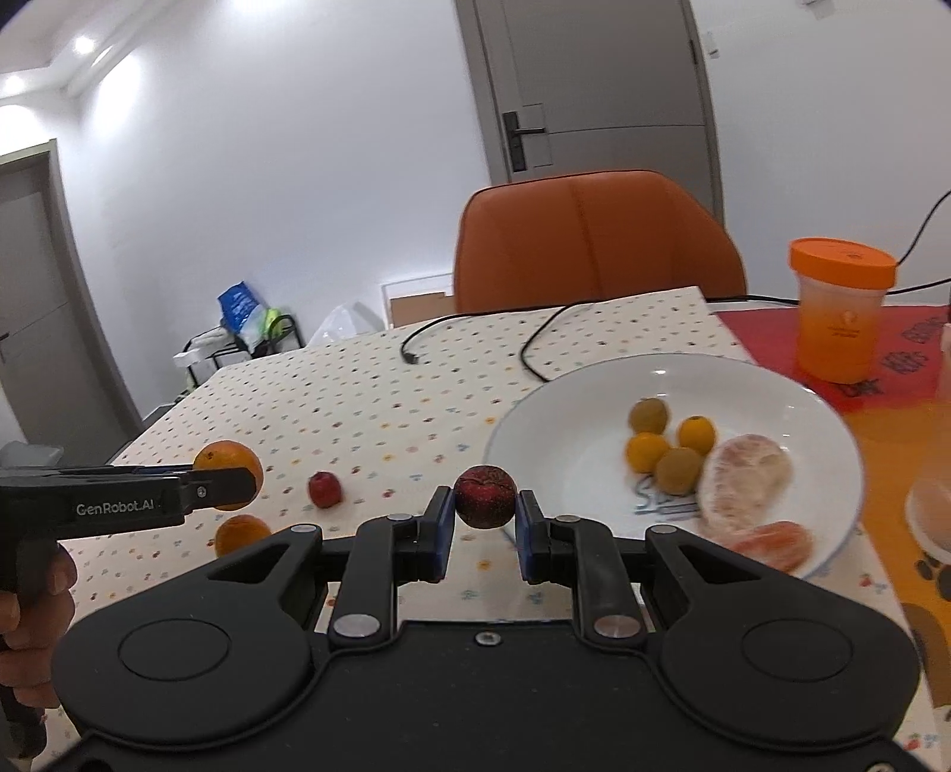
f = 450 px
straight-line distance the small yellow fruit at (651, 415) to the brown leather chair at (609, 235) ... 49.1 centimetres
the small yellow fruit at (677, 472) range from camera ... 21.7 centimetres
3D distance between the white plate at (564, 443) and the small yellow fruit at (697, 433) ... 8.3 centimetres
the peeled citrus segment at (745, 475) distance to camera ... 20.4 centimetres
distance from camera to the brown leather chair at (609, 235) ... 66.6 centimetres
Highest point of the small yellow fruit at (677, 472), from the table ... 2.9 centimetres
